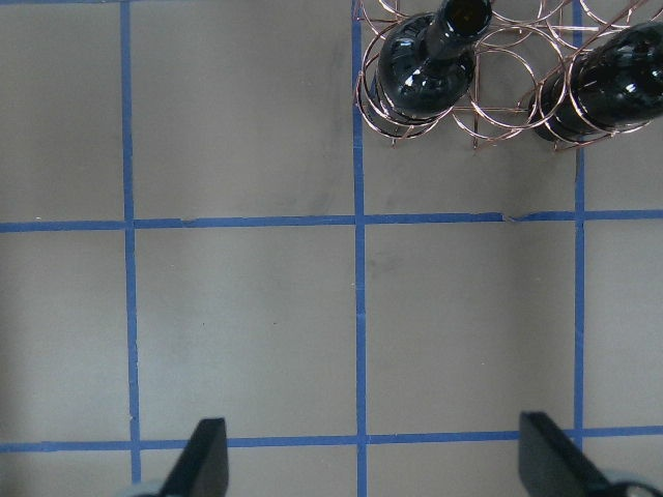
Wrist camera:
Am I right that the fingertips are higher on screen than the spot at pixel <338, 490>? Yes.
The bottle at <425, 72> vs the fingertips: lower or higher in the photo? The bottle at <425, 72> is higher in the photo.
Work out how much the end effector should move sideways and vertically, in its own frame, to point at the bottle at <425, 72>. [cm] The gripper should go 5.0 centimeters right and 16.3 centimeters up.
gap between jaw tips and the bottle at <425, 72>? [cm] Looks like 24.9 centimeters.
